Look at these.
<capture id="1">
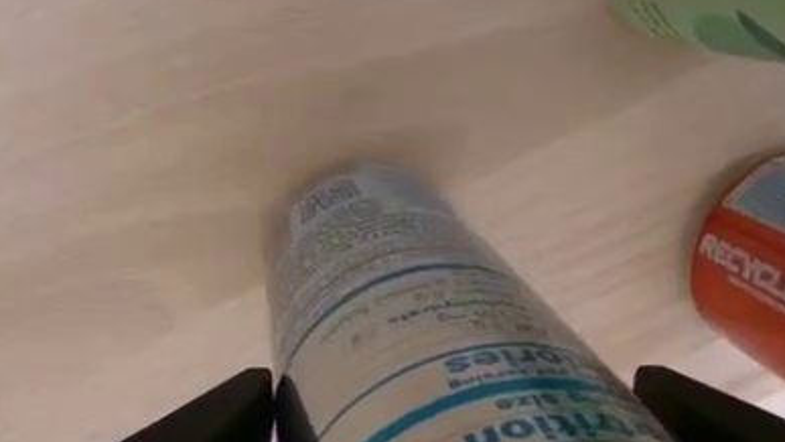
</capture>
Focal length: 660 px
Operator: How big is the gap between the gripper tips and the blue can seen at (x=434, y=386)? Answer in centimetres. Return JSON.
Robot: {"result_cm": 3.3}
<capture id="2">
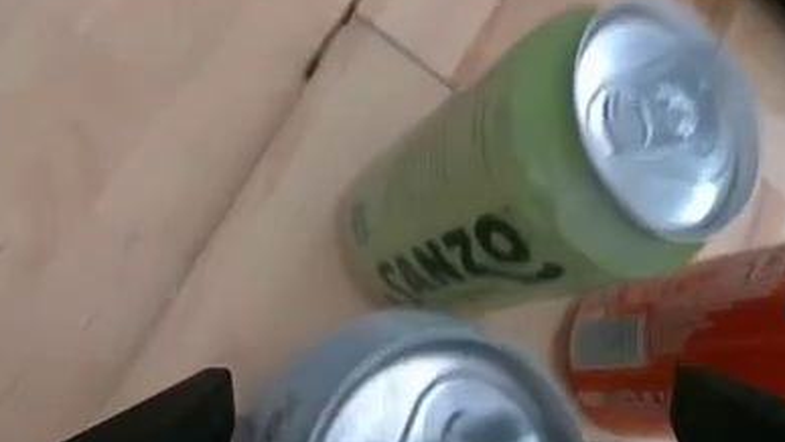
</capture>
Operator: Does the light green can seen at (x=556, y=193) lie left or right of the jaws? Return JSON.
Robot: {"result": "right"}
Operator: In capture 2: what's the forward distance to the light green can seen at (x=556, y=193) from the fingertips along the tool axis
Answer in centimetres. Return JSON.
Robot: {"result_cm": 4.0}
